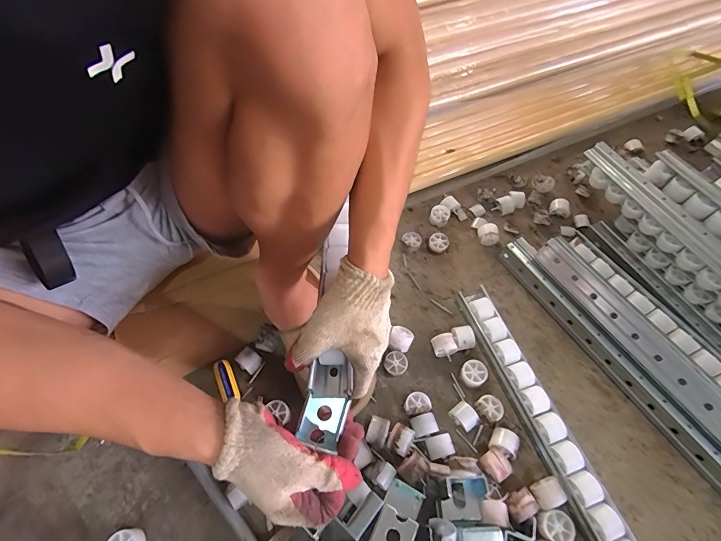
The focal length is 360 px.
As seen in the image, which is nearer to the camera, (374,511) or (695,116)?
(374,511)

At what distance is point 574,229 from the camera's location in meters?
0.671

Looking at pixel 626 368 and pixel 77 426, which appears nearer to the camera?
pixel 77 426

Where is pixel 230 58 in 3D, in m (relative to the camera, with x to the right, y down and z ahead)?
(-0.075, -0.122, 0.206)

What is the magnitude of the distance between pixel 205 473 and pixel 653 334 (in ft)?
2.028

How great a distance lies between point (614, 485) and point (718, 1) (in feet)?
5.046

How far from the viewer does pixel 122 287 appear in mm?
469

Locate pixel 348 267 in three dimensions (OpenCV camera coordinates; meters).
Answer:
(-0.011, -0.003, 0.337)

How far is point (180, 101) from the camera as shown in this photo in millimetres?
254

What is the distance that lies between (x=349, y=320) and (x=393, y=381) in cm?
23.6

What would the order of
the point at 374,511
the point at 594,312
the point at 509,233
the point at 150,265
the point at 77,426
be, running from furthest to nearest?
1. the point at 509,233
2. the point at 594,312
3. the point at 150,265
4. the point at 374,511
5. the point at 77,426

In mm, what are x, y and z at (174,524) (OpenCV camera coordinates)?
(-228, 311, 441)

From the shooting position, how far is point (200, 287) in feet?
1.879

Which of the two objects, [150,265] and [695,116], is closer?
[150,265]

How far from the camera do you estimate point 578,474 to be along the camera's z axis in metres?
0.436

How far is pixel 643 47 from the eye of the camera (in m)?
1.036

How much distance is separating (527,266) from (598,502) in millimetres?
328

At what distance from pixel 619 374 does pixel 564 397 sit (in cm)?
8.5

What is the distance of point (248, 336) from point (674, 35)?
1396mm

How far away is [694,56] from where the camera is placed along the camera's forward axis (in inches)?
37.97

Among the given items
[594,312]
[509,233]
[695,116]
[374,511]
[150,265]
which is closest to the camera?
[374,511]

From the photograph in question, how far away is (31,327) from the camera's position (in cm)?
30.0

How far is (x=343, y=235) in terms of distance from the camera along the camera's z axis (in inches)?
17.24
